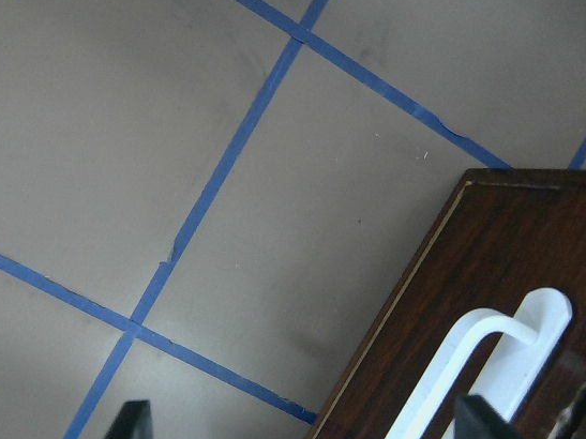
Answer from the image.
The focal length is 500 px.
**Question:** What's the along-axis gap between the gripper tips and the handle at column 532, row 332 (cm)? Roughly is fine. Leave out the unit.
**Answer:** 6

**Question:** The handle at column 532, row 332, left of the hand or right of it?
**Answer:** right

